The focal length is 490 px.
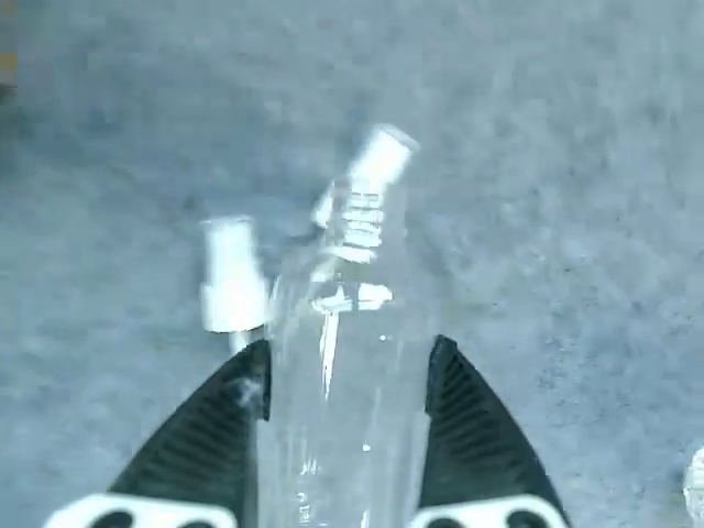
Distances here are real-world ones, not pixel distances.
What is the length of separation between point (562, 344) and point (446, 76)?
122 mm

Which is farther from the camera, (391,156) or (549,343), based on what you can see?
(549,343)

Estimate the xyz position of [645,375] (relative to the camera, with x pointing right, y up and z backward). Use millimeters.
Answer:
(124, -49, -220)

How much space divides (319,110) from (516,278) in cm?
10.4

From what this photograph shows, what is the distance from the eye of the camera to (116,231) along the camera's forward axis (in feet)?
0.639

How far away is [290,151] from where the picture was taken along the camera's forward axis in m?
0.190

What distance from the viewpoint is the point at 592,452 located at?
228 millimetres

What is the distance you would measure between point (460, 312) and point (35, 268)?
17.2cm

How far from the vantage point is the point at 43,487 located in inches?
8.71

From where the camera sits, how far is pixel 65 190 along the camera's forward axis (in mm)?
191

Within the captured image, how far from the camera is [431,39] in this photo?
0.184 m

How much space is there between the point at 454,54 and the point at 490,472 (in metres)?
0.152

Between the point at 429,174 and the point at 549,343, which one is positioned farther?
the point at 549,343

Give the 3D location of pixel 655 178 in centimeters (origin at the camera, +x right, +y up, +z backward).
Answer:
(11.5, 3.4, -19.8)

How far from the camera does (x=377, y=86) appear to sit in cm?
18.7

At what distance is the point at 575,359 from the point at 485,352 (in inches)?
1.58

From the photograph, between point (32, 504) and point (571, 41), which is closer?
point (571, 41)

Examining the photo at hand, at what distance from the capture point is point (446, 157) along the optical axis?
19.3 centimetres

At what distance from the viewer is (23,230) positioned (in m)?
0.194

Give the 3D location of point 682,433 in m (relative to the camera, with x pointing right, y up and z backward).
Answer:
(0.146, -0.078, -0.228)

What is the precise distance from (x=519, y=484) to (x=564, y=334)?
5.72 inches
